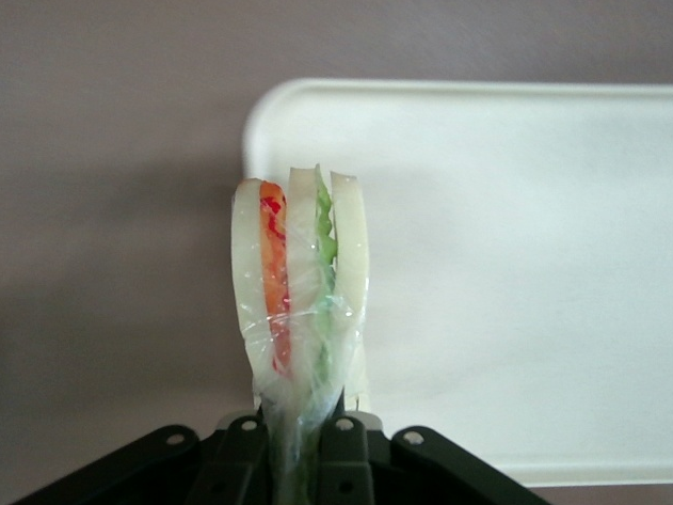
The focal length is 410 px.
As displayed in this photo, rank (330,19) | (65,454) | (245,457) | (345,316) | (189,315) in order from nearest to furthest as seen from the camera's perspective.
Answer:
(245,457) < (345,316) < (330,19) < (189,315) < (65,454)

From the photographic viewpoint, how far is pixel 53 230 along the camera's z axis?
0.234 meters

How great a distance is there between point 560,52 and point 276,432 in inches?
8.94

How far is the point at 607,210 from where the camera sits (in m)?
0.241

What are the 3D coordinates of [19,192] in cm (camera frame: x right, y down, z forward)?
(-17.3, -3.3, 22.7)

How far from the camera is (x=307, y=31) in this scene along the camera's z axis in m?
0.207

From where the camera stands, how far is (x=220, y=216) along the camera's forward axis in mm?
235

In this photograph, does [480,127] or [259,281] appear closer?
[259,281]

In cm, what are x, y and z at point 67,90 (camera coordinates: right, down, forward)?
(-13.7, -8.2, 21.2)

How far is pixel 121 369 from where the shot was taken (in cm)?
26.4

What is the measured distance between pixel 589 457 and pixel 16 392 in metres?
0.399

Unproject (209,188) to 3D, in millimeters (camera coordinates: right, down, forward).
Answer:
(-70, -35, 230)

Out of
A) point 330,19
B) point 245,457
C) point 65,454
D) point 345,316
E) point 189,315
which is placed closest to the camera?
point 245,457

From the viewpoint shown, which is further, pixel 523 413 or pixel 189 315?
pixel 523 413

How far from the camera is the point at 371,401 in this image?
277 millimetres

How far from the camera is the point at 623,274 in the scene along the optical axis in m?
0.255

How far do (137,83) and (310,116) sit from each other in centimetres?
9.0

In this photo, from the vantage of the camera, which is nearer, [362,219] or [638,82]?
[362,219]

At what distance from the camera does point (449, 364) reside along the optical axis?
270 millimetres

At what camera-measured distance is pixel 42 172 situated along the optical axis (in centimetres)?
22.4

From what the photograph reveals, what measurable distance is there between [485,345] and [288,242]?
183mm

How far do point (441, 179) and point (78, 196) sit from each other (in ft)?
0.660
